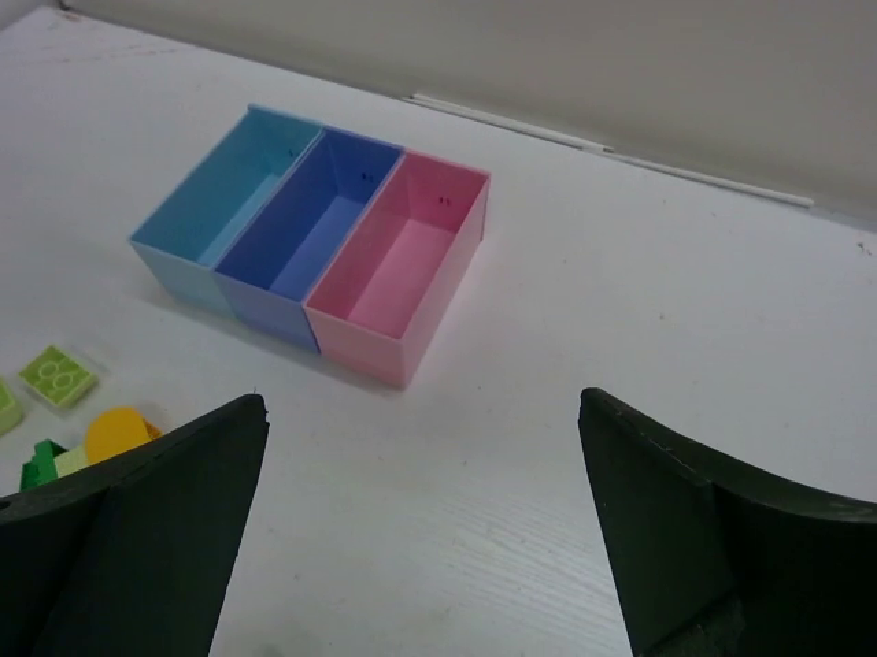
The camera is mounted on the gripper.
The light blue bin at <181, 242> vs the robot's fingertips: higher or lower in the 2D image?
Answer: higher
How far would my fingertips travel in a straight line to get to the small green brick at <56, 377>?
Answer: roughly 14.4 in
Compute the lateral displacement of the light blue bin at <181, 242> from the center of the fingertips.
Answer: 8.1 in to the left
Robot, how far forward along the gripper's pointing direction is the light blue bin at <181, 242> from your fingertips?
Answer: roughly 10.1 in
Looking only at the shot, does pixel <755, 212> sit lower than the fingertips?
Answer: no
